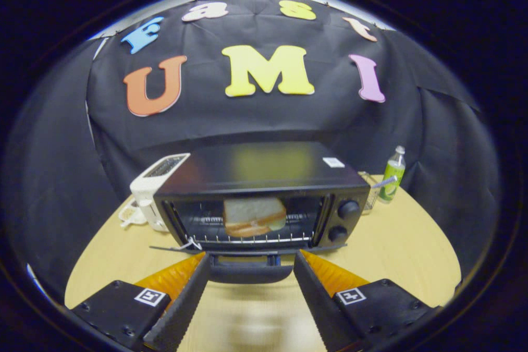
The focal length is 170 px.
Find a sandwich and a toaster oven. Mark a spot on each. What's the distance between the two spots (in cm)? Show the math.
Sandwich: pixel (255, 216), depth ≈ 26.9 cm
Toaster oven: pixel (260, 196), depth ≈ 21.3 cm
Gap in the image plane ≈ 4.0 cm
Depth gap = 26.9 - 21.3 = 5.6 cm
Straight-line distance = √(gap in the image plane² + depth gap²) = √(4.0² + 5.6²) = 6.9 cm
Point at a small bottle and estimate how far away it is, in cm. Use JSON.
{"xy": [391, 170], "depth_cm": 37.3}
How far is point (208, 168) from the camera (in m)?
0.285
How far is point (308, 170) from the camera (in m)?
0.251
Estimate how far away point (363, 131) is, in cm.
63.1
